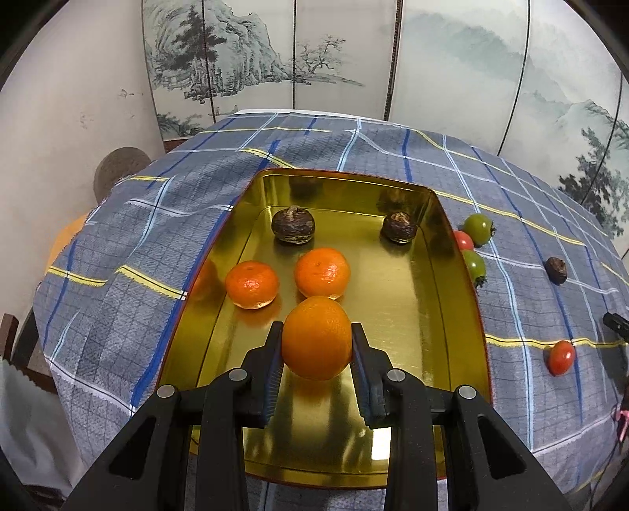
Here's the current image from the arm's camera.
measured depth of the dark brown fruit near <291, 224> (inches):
8.0
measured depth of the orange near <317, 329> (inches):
3.9
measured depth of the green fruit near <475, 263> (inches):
6.9
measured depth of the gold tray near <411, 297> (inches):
7.5
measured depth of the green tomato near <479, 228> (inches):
8.5
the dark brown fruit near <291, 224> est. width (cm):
3.9
